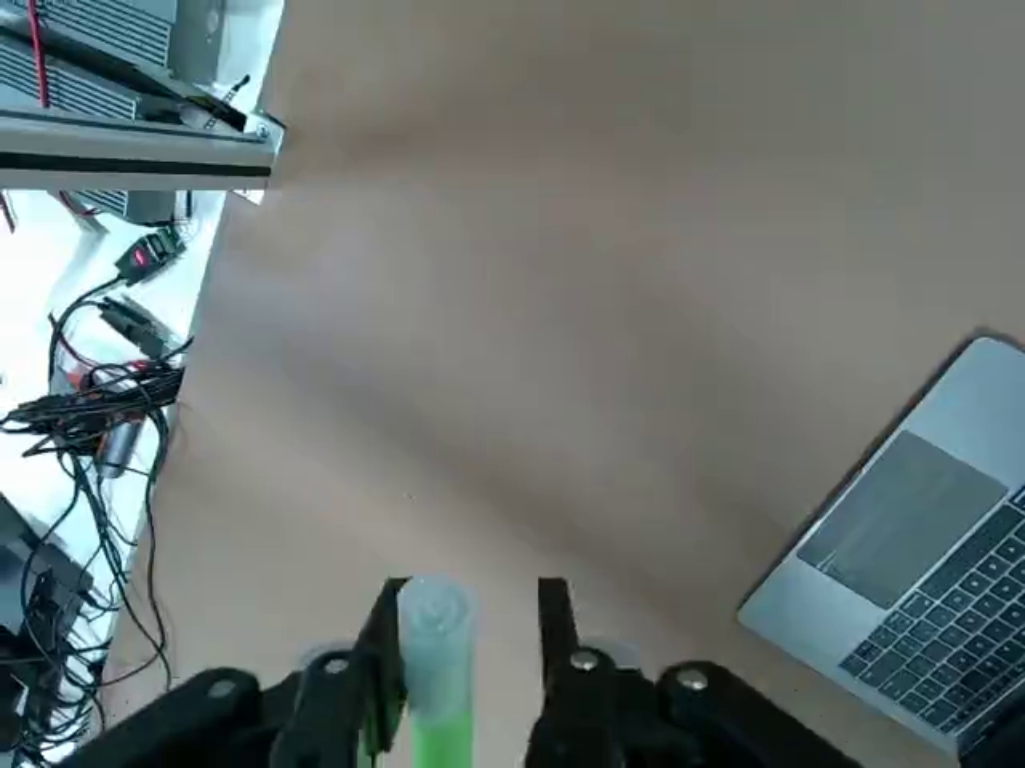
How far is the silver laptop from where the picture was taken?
Looking through the camera, the silver laptop is about 49.7 cm away.
